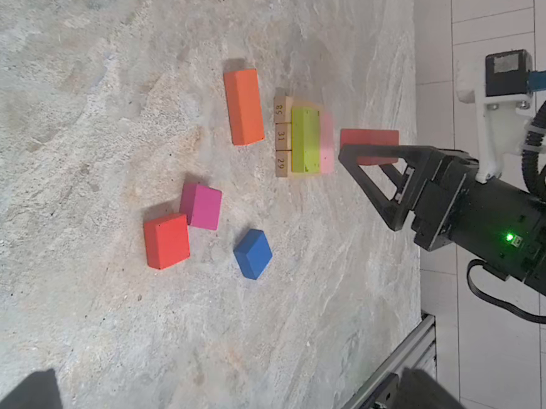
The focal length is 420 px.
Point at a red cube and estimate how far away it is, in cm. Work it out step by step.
Position in the image: (167, 242)
Edges: (164, 217), (169, 266)
Size in the image = sqrt((169 - 164)^2 + (266 - 217)^2) = 49 px
Real size ≈ 3.3 cm
Distance from the camera = focal length * real size / size in the image = 420 * 3.3 / 49 = 28.3 cm
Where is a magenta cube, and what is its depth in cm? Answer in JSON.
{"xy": [201, 197], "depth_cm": 32.2}
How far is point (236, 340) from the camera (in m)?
0.376
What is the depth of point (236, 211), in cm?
37.8
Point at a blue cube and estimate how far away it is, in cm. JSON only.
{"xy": [251, 253], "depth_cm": 37.0}
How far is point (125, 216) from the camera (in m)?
0.288
